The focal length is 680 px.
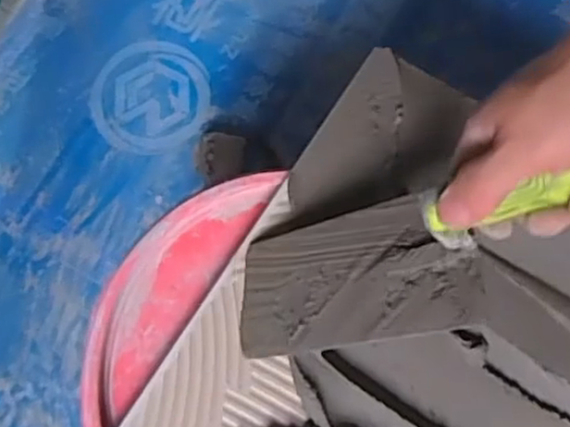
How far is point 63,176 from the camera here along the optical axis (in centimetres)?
91.5

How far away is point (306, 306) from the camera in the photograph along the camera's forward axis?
0.48m

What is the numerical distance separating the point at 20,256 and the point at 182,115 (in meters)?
0.28

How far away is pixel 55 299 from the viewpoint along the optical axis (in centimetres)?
88.2

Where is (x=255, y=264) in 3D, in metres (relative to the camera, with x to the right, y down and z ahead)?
(-0.022, 0.036, 0.524)

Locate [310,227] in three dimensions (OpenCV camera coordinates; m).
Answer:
(0.019, 0.008, 0.509)

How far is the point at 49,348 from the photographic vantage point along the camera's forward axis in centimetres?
87.4

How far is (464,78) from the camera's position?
92.2 cm

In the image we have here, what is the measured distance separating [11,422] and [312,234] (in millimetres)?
541

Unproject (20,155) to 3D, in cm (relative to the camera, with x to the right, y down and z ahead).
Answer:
(-35.4, -8.1, 91.6)

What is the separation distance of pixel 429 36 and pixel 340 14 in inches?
5.21

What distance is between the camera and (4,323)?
878 mm

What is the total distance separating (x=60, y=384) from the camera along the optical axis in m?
0.87

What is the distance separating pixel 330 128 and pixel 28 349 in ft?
1.72

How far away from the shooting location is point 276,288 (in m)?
0.51

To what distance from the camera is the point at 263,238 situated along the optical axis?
1.774 feet

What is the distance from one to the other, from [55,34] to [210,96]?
0.801 ft
